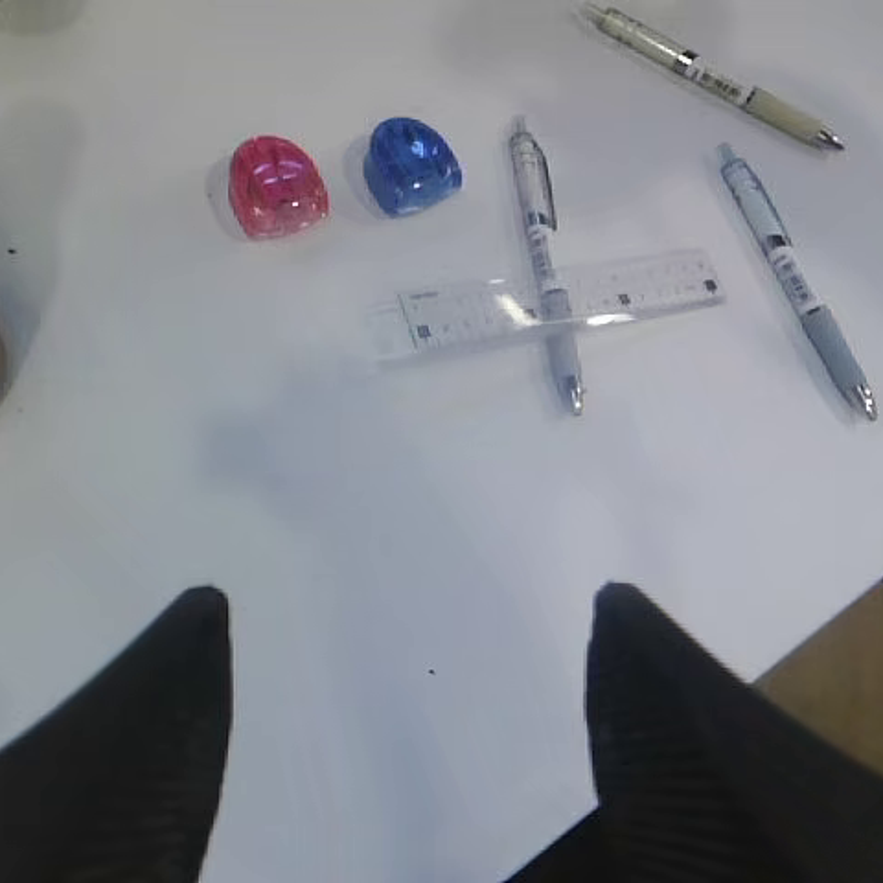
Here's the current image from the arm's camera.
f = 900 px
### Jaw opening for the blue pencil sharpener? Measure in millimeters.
38 millimeters

